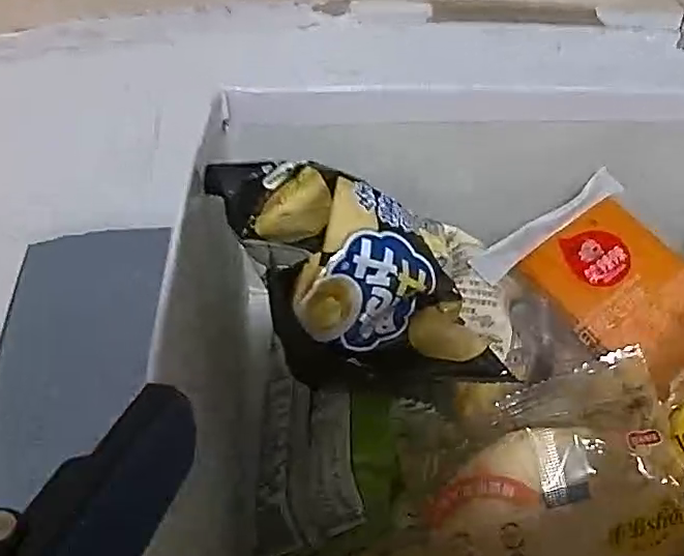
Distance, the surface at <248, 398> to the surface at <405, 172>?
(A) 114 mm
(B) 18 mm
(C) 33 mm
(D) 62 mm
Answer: (A) 114 mm
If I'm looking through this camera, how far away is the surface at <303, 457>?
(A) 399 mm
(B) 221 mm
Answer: (B) 221 mm
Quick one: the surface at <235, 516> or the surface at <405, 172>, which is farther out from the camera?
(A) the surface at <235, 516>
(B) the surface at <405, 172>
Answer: (B) the surface at <405, 172>
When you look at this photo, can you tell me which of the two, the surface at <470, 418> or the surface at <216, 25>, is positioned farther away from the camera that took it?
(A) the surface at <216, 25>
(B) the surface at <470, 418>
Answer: (A) the surface at <216, 25>
